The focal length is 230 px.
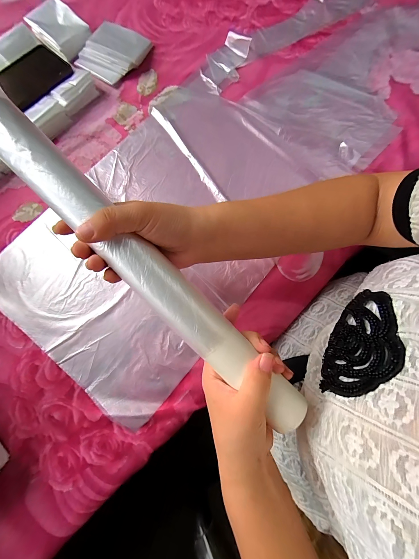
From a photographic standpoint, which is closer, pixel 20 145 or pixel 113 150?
pixel 20 145

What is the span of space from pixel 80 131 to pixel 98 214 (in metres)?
0.289

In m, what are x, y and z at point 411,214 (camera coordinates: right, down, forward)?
(0.180, -0.057, 0.206)

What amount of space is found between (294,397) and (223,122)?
39.0cm

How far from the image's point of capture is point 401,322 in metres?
0.179

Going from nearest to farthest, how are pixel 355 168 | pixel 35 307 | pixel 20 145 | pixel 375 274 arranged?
pixel 20 145, pixel 375 274, pixel 35 307, pixel 355 168

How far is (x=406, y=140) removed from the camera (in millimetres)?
358

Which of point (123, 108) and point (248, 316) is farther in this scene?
point (123, 108)

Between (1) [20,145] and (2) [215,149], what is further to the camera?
(2) [215,149]

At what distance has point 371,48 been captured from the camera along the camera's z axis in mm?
389

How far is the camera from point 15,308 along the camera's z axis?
30.8 centimetres

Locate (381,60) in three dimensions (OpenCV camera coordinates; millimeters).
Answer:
(285, -362, 384)

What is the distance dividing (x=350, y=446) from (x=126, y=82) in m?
0.540

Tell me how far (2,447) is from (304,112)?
61.2 cm

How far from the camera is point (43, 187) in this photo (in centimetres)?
18.3

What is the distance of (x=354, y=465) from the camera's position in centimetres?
15.5

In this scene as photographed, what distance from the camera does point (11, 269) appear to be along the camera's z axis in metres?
0.320

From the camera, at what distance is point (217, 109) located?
0.368m

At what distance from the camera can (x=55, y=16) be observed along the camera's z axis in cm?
37.7

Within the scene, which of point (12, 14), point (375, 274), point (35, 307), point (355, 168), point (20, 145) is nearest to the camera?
point (20, 145)

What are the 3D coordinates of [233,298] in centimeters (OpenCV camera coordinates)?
(3.2, 2.5, 31.5)

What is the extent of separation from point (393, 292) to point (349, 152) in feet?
0.824

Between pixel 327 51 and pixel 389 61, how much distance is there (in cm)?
10.1
